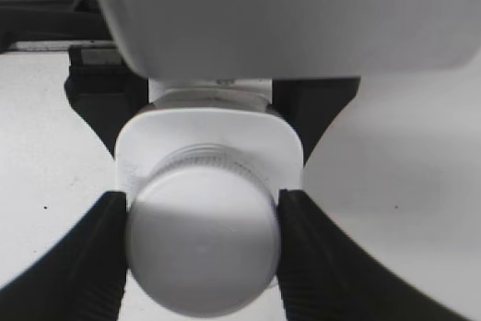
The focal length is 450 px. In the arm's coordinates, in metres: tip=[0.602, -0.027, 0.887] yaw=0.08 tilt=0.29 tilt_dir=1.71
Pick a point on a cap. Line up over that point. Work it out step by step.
Cap: pixel (203, 251)
Going straight down, the gripper lands at: (204, 226)
Offset right in the image: about 0.000 m
Offset up in the image: about 0.001 m
Image right, in the arm's axes = (cos(yaw), sin(yaw)) = (cos(0.08), sin(0.08)) = (0.997, 0.080)
Image up, in the arm's axes = (-sin(yaw), cos(yaw)) = (-0.080, 0.997)
Move = offset right * image right + offset up * image up = 0.000 * (0.997, 0.080) + 0.001 * (-0.080, 0.997) = (0.000, 0.001) m
Target = tip + move = (0.602, -0.027) + (0.000, 0.001) = (0.602, -0.026) m
Distance to move = sqrt(0.000^2 + 0.001^2) = 0.001 m
Lined up before the move (within 0.02 m)? 0.001 < 0.02, so yes
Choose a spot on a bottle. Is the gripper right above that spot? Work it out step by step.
Bottle: pixel (206, 135)
Going straight down, the gripper lands at: (204, 226)
Offset right in the image: about 0.001 m
Offset up in the image: about 0.023 m
Image right, in the arm's axes = (cos(yaw), sin(yaw)) = (cos(0.08), sin(0.08)) = (0.997, 0.080)
Image up, in the arm's axes = (-sin(yaw), cos(yaw)) = (-0.080, 0.997)
Move = offset right * image right + offset up * image up = 0.001 * (0.997, 0.080) + 0.023 * (-0.080, 0.997) = (-0.001, 0.023) m
Target = tip + move = (0.602, -0.027) + (-0.001, 0.023) = (0.601, -0.004) m
Distance to move = sqrt((-0.001)^2 + 0.023^2) = 0.023 m
Lined up (within 0.02 m)? 0.023 >= 0.02, so no
